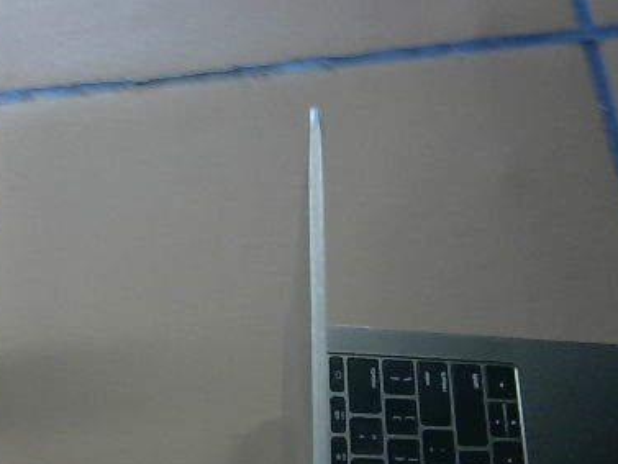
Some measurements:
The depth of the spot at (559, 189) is 45 cm.
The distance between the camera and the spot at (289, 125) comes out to 46 cm.
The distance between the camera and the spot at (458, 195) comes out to 45 cm.
